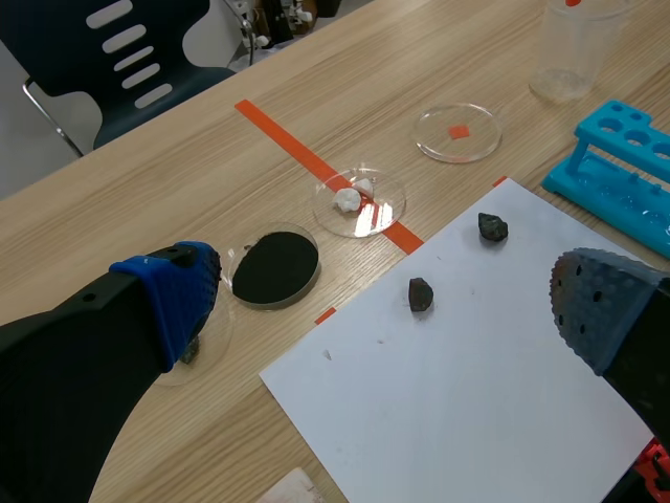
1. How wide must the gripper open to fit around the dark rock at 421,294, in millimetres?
The physical width of the dark rock at 421,294 comes out to 21 millimetres.
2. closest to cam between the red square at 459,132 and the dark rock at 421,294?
In the depth comparison of the red square at 459,132 and the dark rock at 421,294, the closer one is the dark rock.
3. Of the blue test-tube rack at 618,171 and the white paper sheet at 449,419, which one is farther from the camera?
Comparing the white paper sheet at 449,419 with the blue test-tube rack at 618,171, the object at greater depth is the blue test-tube rack.
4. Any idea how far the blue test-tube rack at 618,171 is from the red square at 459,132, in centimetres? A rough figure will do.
The blue test-tube rack at 618,171 and the red square at 459,132 sit about 16 centimetres from each other.
